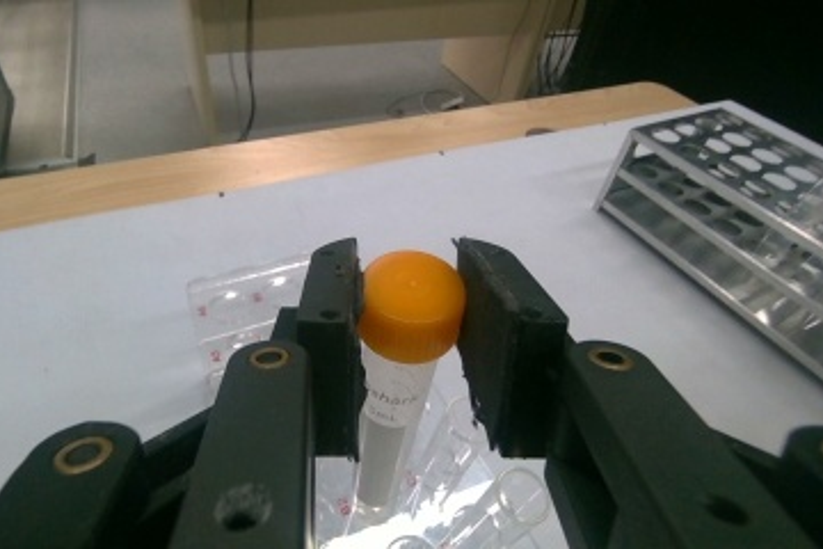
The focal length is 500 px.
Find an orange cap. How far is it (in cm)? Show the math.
Position in the image: (412, 282)
Endpoints: (407, 363), (418, 251)
Span in pixels = √((418 - 407)² + (363 - 251)²) = 113 px
Real span ≈ 2.4 cm
Distance from the camera = focal length × real span / span in pixels = 500 × 2.4 / 113 = 10.6 cm
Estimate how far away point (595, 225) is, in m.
0.389
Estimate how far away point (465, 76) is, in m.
2.071
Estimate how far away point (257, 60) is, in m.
2.167
